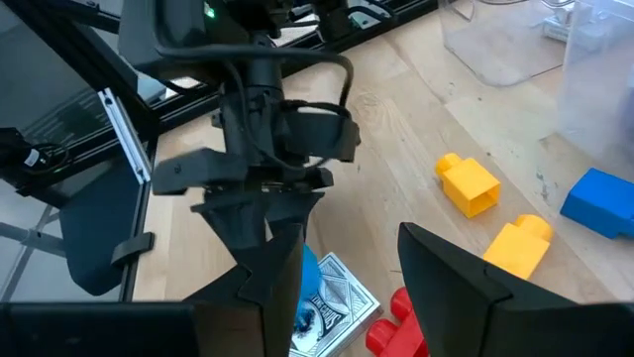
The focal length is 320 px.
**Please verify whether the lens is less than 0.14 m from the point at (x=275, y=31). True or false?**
False.

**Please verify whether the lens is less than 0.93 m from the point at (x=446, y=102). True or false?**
True.

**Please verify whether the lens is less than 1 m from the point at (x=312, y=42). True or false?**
True.

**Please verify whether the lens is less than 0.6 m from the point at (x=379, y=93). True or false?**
True.

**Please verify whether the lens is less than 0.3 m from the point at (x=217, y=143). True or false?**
False.

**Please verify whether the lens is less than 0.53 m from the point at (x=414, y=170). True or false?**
True.

